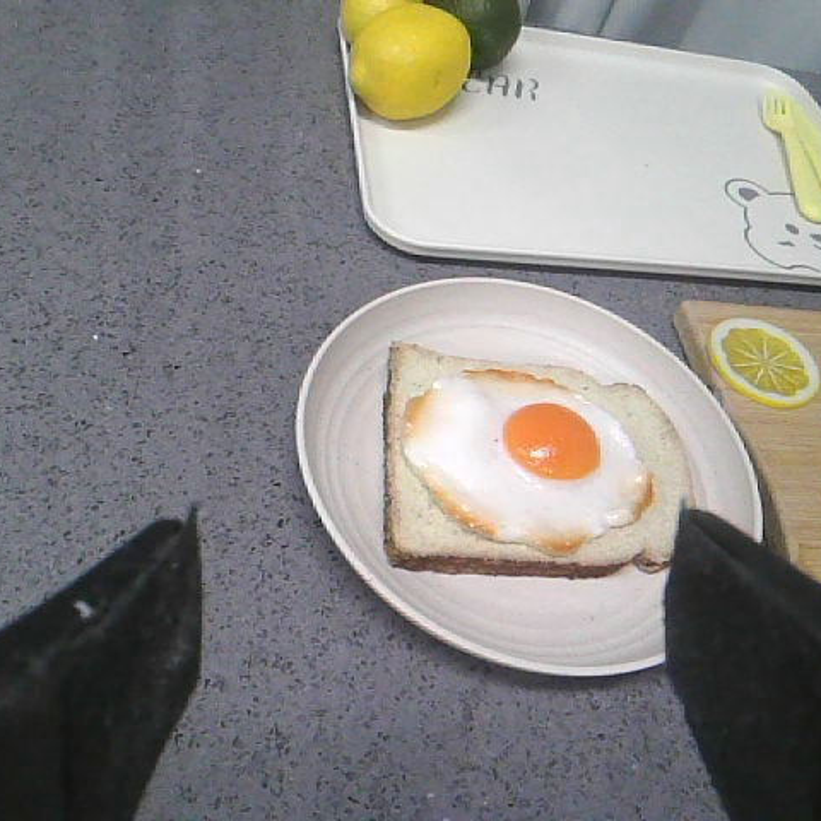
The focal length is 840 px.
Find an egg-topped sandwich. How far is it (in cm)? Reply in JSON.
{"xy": [531, 460], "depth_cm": 34.3}
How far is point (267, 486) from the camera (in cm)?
33.9
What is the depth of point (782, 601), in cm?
8.4
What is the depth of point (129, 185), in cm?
44.0
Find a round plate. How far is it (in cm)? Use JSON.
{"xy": [337, 428], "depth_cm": 35.6}
